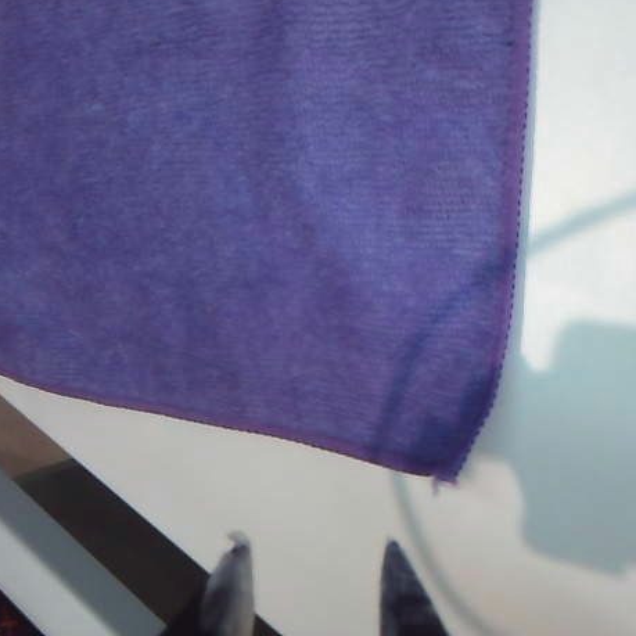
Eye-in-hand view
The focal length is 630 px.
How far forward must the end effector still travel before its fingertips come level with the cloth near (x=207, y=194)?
0.123 meters.
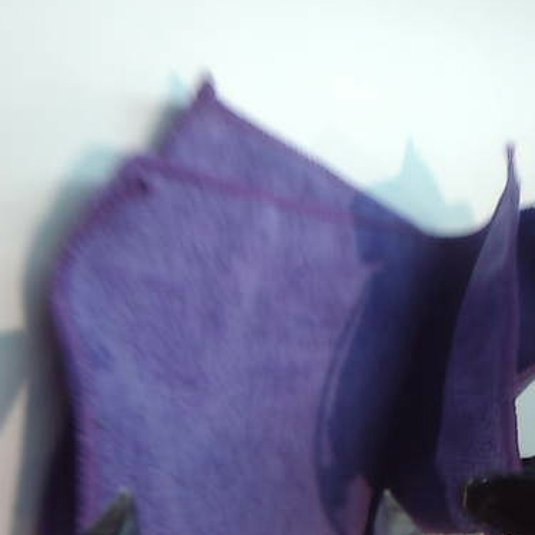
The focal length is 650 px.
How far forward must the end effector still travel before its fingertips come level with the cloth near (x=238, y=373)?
0.107 meters.
